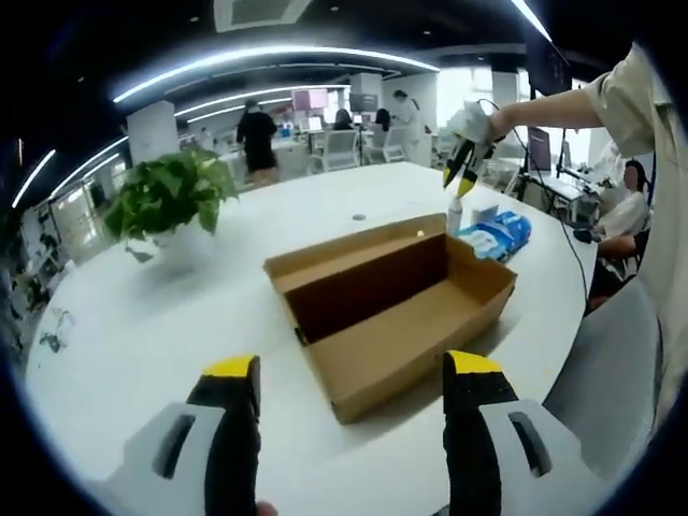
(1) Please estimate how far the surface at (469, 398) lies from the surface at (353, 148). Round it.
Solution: 278 centimeters
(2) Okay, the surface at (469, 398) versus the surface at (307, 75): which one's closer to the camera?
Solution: the surface at (469, 398)
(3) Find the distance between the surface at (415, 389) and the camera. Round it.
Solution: 24 centimeters
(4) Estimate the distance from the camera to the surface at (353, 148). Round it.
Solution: 250 centimeters
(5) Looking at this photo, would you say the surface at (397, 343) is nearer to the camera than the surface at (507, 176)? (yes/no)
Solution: yes
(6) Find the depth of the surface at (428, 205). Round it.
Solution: 70 centimeters
